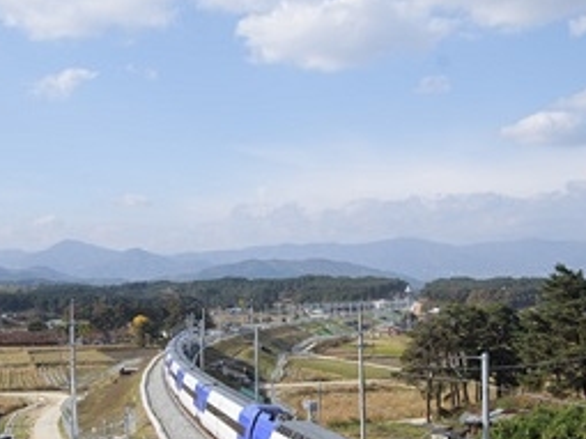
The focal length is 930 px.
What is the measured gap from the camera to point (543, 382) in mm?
61647

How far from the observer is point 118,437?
60801 mm

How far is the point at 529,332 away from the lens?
62.1 metres

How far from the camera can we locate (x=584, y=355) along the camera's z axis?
55749 mm

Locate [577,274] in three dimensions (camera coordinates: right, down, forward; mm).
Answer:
(18403, 3591, 59664)

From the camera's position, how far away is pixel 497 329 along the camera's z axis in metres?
71.6

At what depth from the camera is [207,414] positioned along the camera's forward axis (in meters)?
54.0

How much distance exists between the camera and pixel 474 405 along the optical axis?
233 ft

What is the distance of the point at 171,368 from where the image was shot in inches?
2939

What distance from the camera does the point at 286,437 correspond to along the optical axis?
36.0 metres

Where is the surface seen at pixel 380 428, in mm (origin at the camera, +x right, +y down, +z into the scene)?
(5709, 13692, 60155)
